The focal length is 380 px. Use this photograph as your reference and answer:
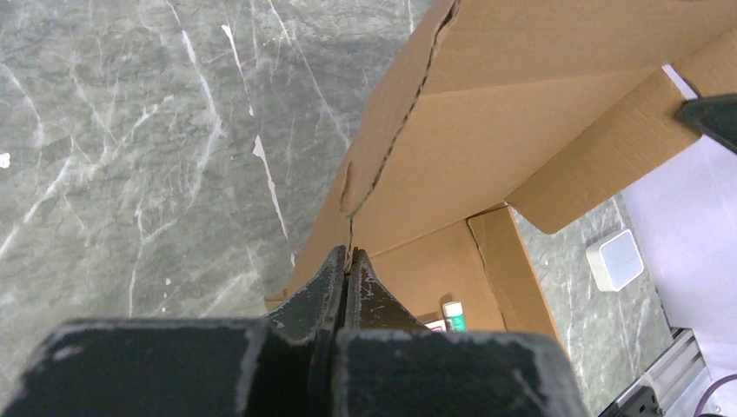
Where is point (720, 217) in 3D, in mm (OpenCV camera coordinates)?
(561, 11, 590)

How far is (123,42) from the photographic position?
30.8 cm

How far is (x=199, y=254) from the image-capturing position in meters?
0.30

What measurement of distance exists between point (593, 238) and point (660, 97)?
14.30 inches

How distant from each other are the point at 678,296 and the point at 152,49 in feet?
2.83

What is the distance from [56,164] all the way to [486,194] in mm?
349

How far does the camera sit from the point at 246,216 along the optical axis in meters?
0.33

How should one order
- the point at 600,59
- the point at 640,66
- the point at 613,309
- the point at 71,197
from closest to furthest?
the point at 600,59
the point at 640,66
the point at 71,197
the point at 613,309

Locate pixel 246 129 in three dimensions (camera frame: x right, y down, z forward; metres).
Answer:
(-0.111, -0.074, 0.343)

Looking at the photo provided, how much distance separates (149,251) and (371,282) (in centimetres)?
24.8

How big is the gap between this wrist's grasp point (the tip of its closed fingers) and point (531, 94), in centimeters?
13.1

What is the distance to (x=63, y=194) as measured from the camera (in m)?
0.27

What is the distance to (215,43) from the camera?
34.6cm

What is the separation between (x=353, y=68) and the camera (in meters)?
0.42

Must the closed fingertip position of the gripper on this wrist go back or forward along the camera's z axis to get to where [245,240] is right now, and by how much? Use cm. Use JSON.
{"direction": "forward", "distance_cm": 17.3}

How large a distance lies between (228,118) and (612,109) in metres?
0.32

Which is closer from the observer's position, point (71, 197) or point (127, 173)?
point (71, 197)

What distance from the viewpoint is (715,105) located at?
0.806ft

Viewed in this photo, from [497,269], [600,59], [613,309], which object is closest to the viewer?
[600,59]

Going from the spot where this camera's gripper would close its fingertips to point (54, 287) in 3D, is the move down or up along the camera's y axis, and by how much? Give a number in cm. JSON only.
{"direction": "down", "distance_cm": 3.5}

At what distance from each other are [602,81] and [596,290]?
425 millimetres

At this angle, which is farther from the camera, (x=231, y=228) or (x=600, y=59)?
(x=231, y=228)

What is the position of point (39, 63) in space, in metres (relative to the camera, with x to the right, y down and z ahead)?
(-0.244, -0.110, 0.277)

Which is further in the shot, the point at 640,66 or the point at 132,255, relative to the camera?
the point at 132,255

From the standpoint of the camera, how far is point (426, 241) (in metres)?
0.41

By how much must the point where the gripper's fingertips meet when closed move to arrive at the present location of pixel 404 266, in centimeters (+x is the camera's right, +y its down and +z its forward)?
(4.5, 4.1, 24.5)

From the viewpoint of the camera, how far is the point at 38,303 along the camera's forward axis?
24.8 cm
